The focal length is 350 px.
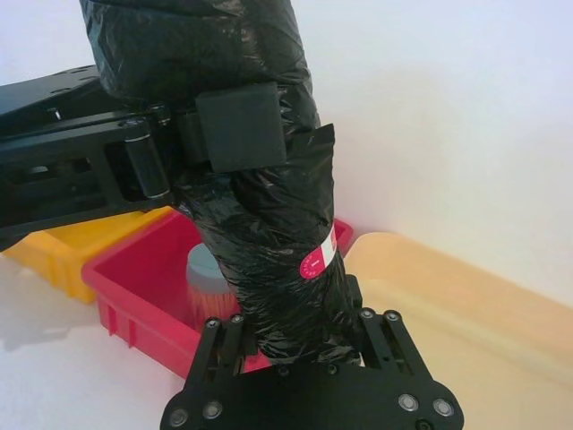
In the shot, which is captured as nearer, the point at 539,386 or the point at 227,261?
the point at 227,261

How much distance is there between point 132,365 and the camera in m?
0.301

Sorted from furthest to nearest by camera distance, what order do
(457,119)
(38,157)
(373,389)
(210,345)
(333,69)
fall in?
(333,69) > (457,119) > (210,345) > (373,389) > (38,157)

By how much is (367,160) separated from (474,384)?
0.258 m

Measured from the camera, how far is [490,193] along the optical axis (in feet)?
1.171

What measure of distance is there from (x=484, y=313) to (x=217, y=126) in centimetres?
41.9

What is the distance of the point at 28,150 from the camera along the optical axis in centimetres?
8.4

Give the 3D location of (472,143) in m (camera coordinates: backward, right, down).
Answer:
(-0.344, 0.181, -0.070)

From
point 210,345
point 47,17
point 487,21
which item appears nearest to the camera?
point 210,345

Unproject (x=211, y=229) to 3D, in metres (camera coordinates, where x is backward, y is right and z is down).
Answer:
(-0.107, -0.023, 0.004)

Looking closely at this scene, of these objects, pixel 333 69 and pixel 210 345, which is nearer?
pixel 210 345

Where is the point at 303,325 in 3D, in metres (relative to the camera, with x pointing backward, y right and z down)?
(-0.130, 0.006, 0.041)

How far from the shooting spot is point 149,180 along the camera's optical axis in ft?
0.292

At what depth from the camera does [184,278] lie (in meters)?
0.384

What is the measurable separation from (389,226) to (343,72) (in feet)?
0.599

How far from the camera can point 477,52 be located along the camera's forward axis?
1.014 feet

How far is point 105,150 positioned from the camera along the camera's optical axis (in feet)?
0.278

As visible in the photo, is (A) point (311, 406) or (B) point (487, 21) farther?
(B) point (487, 21)

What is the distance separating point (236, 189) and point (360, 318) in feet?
0.272

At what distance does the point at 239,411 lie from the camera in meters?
0.101

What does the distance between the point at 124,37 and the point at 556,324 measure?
0.462 metres

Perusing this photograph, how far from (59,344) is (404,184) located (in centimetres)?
37.0

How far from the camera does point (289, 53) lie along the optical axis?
0.088m
